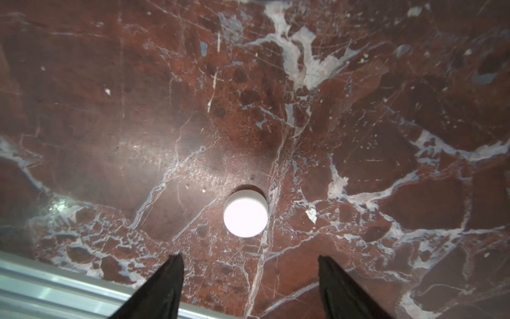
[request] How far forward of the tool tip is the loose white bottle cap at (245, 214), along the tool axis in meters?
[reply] 0.056 m.
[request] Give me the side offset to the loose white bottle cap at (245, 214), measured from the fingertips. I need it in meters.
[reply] 0.004 m left.
